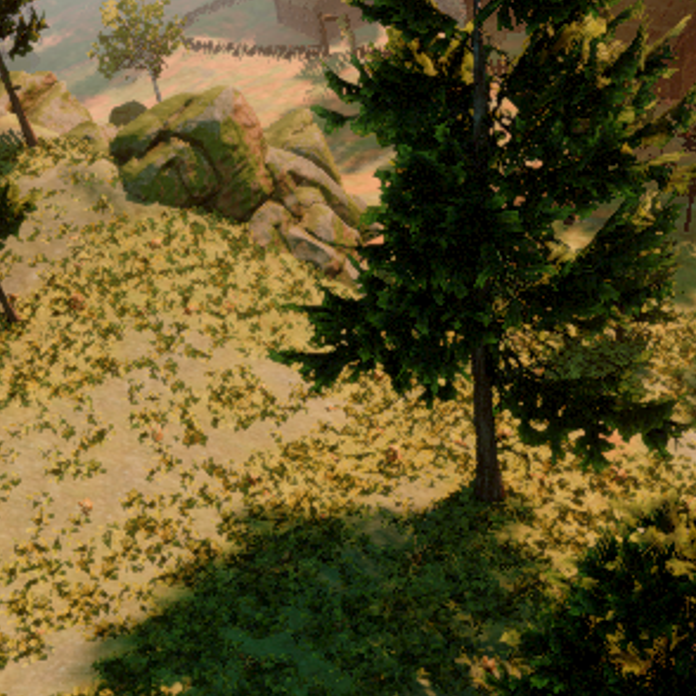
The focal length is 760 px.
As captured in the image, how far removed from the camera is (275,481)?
24.4m

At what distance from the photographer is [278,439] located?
85.8ft

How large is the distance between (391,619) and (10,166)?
86.2 feet

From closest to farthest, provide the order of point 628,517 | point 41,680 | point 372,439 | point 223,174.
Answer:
point 628,517 < point 41,680 < point 372,439 < point 223,174

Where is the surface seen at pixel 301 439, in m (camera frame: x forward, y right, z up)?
(26.77, -1.74, -3.25)

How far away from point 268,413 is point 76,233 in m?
10.9

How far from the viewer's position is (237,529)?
22.0 meters

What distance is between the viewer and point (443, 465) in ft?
82.2

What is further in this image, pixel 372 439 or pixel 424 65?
pixel 372 439

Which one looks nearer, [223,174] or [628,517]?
[628,517]

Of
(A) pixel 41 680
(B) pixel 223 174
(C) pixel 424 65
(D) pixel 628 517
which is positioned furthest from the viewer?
(B) pixel 223 174

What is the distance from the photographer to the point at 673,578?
29.2ft

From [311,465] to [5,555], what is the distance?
10.6m

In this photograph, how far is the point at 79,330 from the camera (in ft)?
85.5

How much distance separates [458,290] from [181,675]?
32.9 feet

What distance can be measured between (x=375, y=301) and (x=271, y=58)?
68.2 meters

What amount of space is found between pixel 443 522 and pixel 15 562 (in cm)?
1210

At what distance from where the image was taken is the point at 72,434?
22570 mm

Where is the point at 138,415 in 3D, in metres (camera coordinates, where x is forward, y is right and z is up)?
(24.00, -6.90, -2.20)

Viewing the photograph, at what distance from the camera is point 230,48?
82.0 m

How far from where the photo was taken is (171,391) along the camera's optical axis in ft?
83.9

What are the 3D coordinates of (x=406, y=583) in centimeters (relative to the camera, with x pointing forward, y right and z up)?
(1953, 139, -606)
